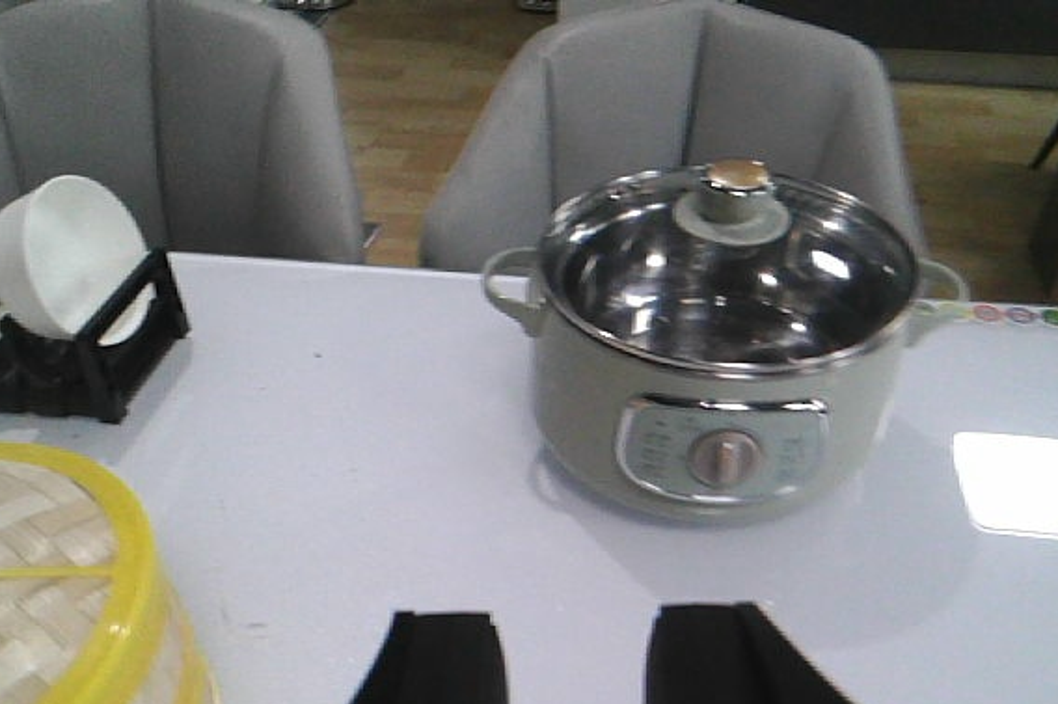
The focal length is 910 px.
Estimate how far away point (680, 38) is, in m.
0.896
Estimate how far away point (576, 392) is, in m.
0.556
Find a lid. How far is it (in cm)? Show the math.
Position in the image: (725, 261)
Opposite edges: (540, 251), (916, 280)
Size in the image = √((916 - 540)² + (280 - 251)²) = 377 px
Real size ≈ 23.5 cm
Distance from the camera = focal length × real size / size in the image = 910 × 23.5 / 377 = 56.7 cm
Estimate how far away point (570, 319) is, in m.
0.536
